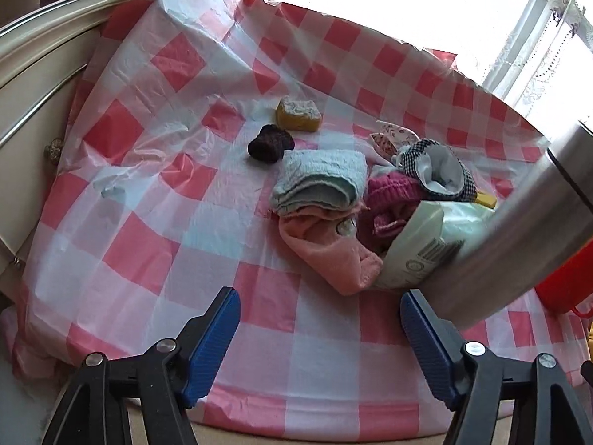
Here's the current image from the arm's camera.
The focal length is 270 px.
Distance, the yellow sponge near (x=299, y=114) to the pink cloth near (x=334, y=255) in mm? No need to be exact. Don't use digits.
Two hundred forty-six millimetres
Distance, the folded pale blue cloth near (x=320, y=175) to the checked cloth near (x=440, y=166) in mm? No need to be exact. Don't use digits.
One hundred thirty-three millimetres
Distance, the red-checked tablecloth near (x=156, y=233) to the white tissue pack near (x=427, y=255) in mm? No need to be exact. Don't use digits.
Two hundred thirty millimetres
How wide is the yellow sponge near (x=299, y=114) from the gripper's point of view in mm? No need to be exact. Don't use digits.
Seventy-two millimetres
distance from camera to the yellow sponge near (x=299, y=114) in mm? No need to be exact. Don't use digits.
Three hundred eighty-four millimetres
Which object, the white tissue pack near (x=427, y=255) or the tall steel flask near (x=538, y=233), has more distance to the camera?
The white tissue pack
